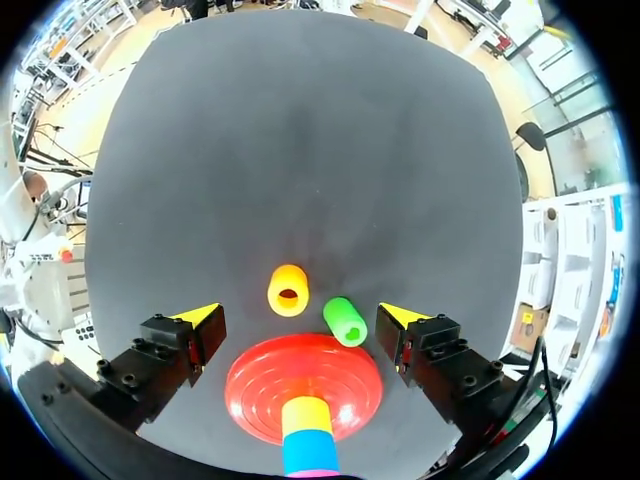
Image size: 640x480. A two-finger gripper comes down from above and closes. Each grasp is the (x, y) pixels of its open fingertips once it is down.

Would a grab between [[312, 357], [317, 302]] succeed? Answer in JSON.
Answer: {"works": false, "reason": "slips"}

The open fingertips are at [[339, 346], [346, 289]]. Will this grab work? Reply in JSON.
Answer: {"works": true}

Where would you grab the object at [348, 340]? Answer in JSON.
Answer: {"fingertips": [[318, 332], [365, 303]]}

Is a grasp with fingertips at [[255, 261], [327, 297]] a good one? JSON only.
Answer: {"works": true}

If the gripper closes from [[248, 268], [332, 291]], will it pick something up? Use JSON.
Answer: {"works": true}

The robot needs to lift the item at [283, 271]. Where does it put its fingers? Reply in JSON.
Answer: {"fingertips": [[258, 283], [319, 288]]}

